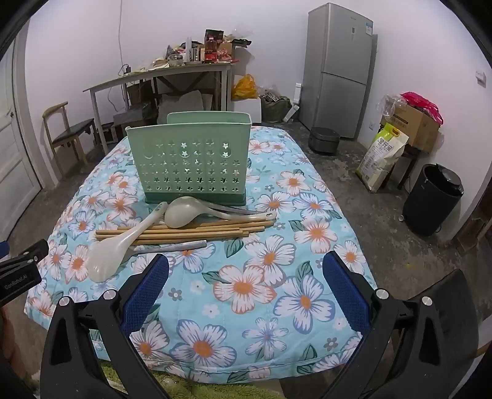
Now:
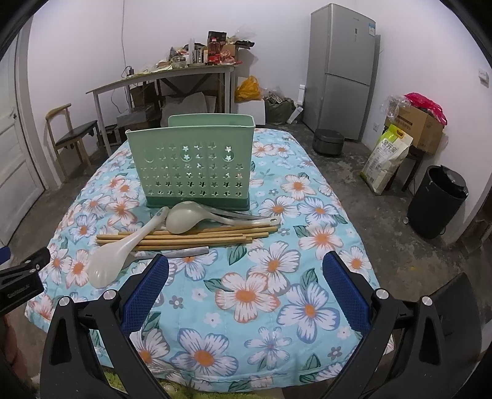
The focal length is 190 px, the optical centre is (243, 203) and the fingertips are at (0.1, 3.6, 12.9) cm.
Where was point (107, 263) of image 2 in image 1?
[106, 258]
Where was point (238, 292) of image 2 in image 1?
[235, 284]
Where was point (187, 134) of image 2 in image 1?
[185, 131]
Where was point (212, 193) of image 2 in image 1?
[209, 189]
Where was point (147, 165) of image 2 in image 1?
[146, 162]
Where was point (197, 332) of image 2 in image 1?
[196, 324]
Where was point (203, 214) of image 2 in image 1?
[201, 209]
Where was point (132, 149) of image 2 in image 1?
[131, 146]
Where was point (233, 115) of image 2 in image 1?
[230, 112]
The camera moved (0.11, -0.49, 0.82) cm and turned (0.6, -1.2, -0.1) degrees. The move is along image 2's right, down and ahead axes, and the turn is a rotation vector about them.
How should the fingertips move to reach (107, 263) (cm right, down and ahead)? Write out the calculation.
Same point in image 1: (106, 258)
Lens distortion: too large to triangulate
Depth: about 20.4 cm
Right of the camera: about -18.9 cm
Down from the camera: about 8.4 cm
Offset = (right, down, depth) - fingertips = (-18.9, 8.4, 20.4) - (0.1, 3.6, 12.9) = (-19.0, 4.8, 7.5) cm
Would the fingertips close on that exact spot? no
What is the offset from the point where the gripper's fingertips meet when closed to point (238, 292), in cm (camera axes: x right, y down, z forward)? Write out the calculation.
Same point in image 1: (235, 284)
Lens distortion: small
Corrected for the turn = (235, 284) rotated by (-0.6, 1.2, 0.1) degrees = (239, 286)
Parallax in y = 286 - 292 = -6 px, too small to triangulate
Depth: about 20.7 cm
Right of the camera: about -0.6 cm
Down from the camera: about 10.6 cm
Offset = (right, down, depth) - fingertips = (-0.6, 10.6, 20.7) - (0.1, 3.6, 12.9) = (-0.7, 7.0, 7.8) cm
Would the fingertips close on that exact spot? no
